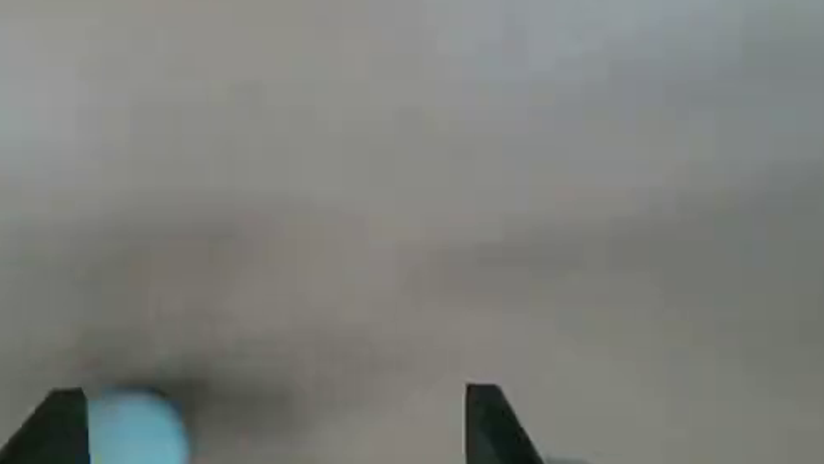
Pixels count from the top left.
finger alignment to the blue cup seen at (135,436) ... 73 mm to the left and 82 mm down
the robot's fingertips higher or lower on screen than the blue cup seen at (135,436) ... higher
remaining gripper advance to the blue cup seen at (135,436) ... 122 mm
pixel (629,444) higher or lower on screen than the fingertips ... lower
